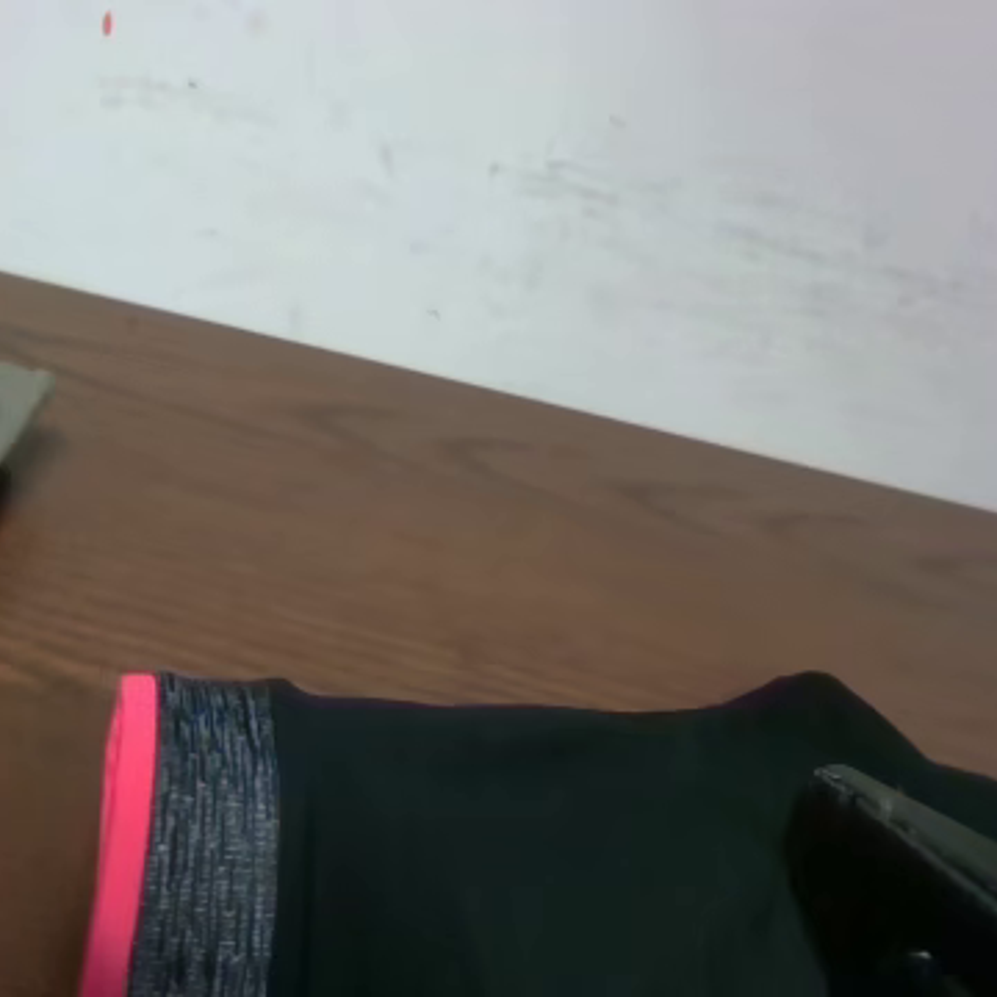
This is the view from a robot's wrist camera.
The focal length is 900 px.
How long is a straight line from the fingertips to the black fabric at <535, 848>?
Roughly 216 millimeters.

